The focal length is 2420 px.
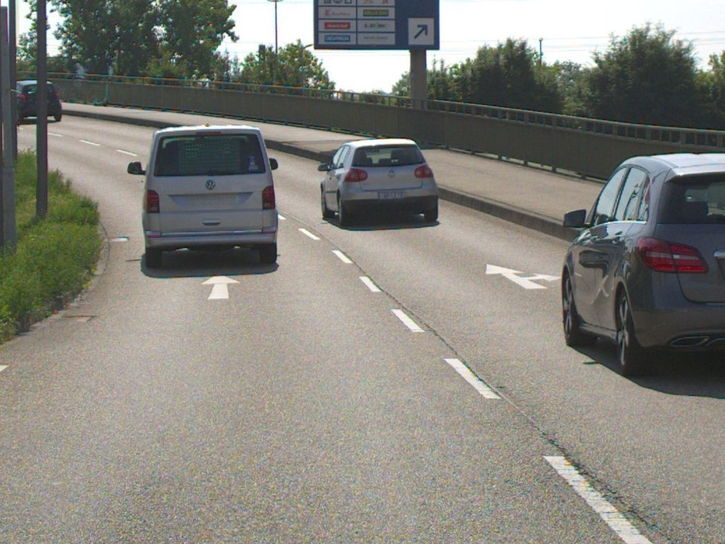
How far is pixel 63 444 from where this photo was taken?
1204cm

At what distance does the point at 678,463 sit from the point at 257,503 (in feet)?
7.45

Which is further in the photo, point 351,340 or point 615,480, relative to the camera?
point 351,340

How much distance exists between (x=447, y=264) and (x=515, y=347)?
34.9 ft

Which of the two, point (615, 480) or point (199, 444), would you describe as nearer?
point (615, 480)

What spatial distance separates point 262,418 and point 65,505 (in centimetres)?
318

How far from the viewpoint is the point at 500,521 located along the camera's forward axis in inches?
390

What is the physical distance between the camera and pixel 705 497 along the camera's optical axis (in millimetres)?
10479

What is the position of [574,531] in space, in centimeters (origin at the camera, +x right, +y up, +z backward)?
(84, -102, -961)

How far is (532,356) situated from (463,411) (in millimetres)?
3477

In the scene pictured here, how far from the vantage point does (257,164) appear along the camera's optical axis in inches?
1270

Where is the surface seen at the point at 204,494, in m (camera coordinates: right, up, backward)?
(-0.68, -0.95, -10.44)

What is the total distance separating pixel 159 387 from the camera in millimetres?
14876

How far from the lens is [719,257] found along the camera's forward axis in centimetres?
1555

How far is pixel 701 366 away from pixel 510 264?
38.3ft

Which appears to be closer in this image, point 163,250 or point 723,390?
point 723,390

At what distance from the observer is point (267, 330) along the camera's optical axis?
19.3 metres

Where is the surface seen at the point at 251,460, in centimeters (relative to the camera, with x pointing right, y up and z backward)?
(-53, -89, -1154)

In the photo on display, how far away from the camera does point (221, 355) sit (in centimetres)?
1708

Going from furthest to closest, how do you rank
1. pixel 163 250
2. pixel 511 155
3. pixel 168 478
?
1. pixel 511 155
2. pixel 163 250
3. pixel 168 478

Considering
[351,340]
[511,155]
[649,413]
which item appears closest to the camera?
[649,413]

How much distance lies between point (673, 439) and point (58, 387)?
4210 mm

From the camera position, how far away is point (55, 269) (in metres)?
23.3
